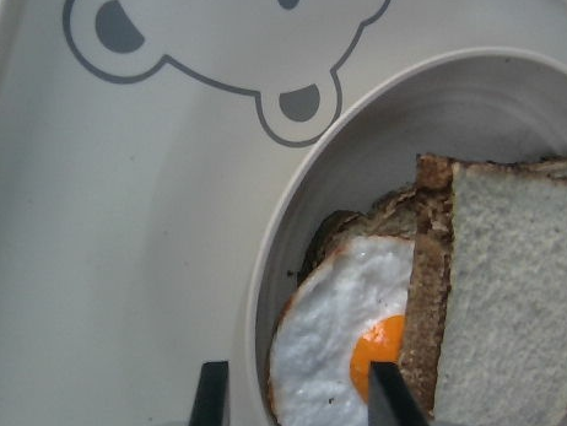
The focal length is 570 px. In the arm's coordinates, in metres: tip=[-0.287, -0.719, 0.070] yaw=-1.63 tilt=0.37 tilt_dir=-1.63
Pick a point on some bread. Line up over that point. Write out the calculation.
Bread: at (513, 249)
Spot straight below the gripper: (226, 326)
Error right in the image ≈ 0.096 m
Error up in the image ≈ 0.030 m
Image right, in the arm's axes = (cos(yaw), sin(yaw)) = (cos(-1.63), sin(-1.63)) = (-0.059, -0.998)
Image up, in the arm's axes = (-sin(yaw), cos(yaw)) = (0.998, -0.059)
Move = error right × image right + error up × image up = 0.096 × (-0.059, -0.998) + 0.030 × (0.998, -0.059) = (0.024, -0.098) m
New position = tip + move = (-0.287, -0.719) + (0.024, -0.098) = (-0.263, -0.817) m
Length of the move = √(0.024² + (-0.098)²) = 0.101 m
Lined up before moving (within 0.02 m)? 0.101 ≥ 0.02, so no
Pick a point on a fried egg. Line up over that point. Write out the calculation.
Fried egg: at (341, 321)
Spot straight below the gripper: (226, 326)
Error right in the image ≈ 0.036 m
Error up in the image ≈ 0.005 m
Image right, in the arm's axes = (cos(yaw), sin(yaw)) = (cos(-1.63), sin(-1.63)) = (-0.059, -0.998)
Image up, in the arm's axes = (-sin(yaw), cos(yaw)) = (0.998, -0.059)
Move = error right × image right + error up × image up = 0.036 × (-0.059, -0.998) + 0.005 × (0.998, -0.059) = (0.003, -0.036) m
New position = tip + move = (-0.287, -0.719) + (0.003, -0.036) = (-0.284, -0.755) m
Length of the move = √(0.003² + (-0.036)²) = 0.036 m
Lined up before moving (within 0.02 m)? 0.036 ≥ 0.02, so no
